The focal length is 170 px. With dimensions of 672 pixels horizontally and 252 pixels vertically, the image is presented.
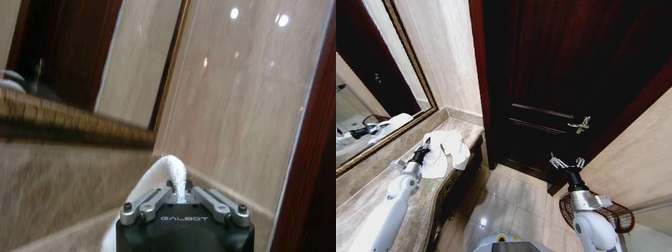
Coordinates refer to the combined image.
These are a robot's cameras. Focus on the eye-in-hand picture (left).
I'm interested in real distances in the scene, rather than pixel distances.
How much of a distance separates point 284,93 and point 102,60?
719mm

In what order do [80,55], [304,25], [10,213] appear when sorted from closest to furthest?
[10,213] → [304,25] → [80,55]

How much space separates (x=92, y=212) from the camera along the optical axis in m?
0.37

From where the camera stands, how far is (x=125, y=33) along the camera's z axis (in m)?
0.75

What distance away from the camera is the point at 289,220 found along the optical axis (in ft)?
1.47

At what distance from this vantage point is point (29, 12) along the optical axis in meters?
1.00

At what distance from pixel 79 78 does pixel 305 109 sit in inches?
37.07

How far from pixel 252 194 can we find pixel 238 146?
11.1cm

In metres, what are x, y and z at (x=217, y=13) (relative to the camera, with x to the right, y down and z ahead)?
(0.168, -0.306, 0.613)

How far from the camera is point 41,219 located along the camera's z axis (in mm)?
280

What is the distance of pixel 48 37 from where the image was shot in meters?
1.03

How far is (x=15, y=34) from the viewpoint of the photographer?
998mm

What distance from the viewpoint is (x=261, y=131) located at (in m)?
0.51

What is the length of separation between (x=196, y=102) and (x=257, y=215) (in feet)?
1.05

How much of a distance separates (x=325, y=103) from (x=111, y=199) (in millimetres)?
580

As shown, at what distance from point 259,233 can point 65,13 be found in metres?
1.25

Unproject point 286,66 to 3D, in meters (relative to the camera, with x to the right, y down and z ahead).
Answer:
(0.348, -0.136, 0.510)

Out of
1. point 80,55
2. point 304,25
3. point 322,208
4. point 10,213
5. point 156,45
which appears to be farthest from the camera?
point 80,55

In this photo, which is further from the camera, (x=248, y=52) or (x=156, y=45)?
(x=156, y=45)

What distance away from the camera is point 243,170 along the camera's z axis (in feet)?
1.69

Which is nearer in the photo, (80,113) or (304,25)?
(80,113)

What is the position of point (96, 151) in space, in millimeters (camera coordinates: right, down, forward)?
(-150, 38, 346)

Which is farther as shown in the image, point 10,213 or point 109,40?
point 109,40
